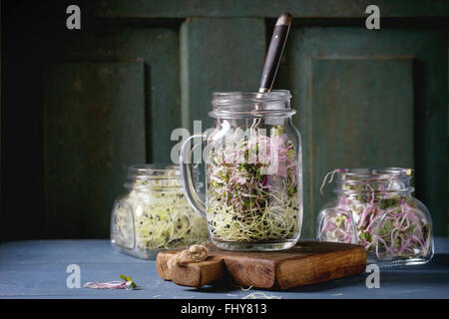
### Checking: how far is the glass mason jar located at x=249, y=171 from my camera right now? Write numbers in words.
Thirty-one inches.

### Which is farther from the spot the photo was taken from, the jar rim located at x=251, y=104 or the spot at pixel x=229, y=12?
The spot at pixel x=229, y=12.

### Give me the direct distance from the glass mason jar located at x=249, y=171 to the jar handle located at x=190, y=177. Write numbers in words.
Three inches.

